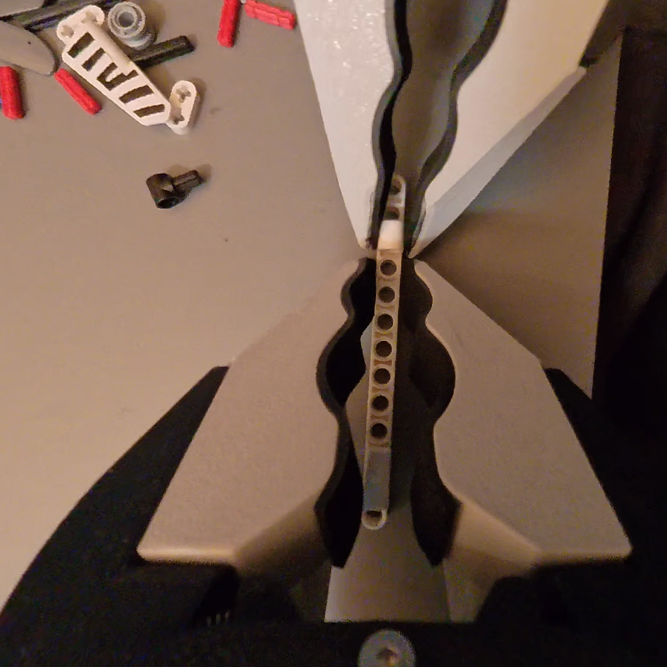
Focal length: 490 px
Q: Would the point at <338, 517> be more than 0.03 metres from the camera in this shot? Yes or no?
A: yes
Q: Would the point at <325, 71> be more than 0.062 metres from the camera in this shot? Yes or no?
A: yes
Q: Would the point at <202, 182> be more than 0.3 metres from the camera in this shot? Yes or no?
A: no
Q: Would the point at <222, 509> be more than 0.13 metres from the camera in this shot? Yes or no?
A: no
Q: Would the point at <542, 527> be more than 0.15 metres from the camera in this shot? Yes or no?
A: no
